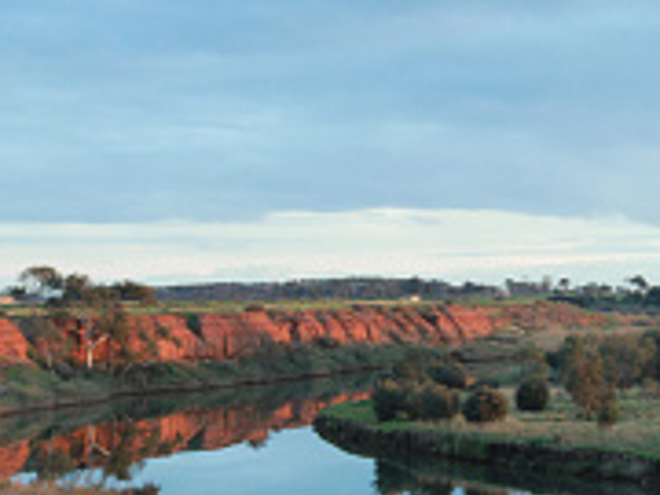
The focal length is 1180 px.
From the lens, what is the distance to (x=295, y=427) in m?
62.7

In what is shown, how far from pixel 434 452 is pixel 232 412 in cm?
2454

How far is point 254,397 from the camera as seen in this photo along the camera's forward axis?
7967 cm

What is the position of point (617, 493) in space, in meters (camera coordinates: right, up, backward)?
(9.63, -8.22, -37.99)

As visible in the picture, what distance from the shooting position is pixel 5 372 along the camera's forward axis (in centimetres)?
8134

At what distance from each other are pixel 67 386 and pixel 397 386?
3114cm

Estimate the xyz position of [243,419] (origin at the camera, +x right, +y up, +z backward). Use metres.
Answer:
(-4.64, -9.73, -66.60)

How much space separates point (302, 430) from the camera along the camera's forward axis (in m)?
60.9

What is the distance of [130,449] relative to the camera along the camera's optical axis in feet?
179

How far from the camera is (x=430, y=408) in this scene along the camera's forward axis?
5342 centimetres

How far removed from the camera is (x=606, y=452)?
133 ft

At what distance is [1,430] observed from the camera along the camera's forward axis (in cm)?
6184

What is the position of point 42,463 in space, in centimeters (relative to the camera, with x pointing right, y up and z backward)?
(-1160, -896, -4970)

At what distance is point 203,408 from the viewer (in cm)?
7303
